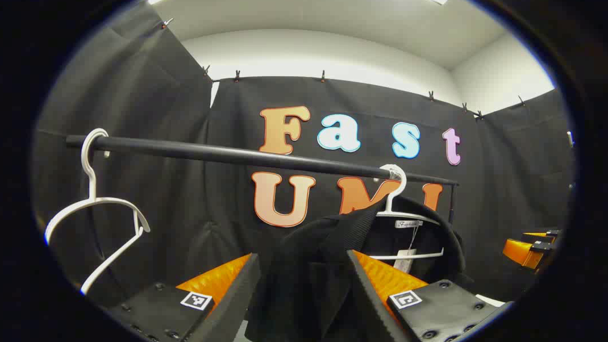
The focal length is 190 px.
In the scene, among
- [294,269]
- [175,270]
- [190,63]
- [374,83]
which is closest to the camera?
[294,269]

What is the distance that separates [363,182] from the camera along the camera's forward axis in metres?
0.856

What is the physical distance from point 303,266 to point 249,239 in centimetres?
69.5

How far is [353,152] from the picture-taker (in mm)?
943

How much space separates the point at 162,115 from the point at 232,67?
85.4 centimetres

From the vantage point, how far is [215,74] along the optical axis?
109.1 cm

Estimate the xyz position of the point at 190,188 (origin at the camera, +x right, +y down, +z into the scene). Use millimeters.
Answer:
(-550, 95, 752)

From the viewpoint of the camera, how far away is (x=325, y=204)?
85.2 centimetres

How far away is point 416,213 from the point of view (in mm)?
259

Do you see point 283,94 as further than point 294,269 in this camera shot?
Yes

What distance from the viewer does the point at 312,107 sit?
1021 millimetres

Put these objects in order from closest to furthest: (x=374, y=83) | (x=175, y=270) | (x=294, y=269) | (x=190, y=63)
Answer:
(x=294, y=269) → (x=175, y=270) → (x=190, y=63) → (x=374, y=83)

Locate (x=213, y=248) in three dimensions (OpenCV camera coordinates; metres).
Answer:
(-0.473, 0.464, 0.791)

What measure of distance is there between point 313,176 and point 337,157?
0.187 meters

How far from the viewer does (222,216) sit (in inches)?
33.79

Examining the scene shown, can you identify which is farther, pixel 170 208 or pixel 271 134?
pixel 271 134

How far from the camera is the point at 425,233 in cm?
26.1

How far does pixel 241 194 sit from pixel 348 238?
0.765 m

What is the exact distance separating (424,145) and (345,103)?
551 mm

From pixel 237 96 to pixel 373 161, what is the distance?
969mm

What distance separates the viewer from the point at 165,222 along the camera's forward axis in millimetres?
552

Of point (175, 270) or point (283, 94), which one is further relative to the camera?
point (283, 94)

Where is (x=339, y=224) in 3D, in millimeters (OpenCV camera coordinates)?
(59, 99, 283)
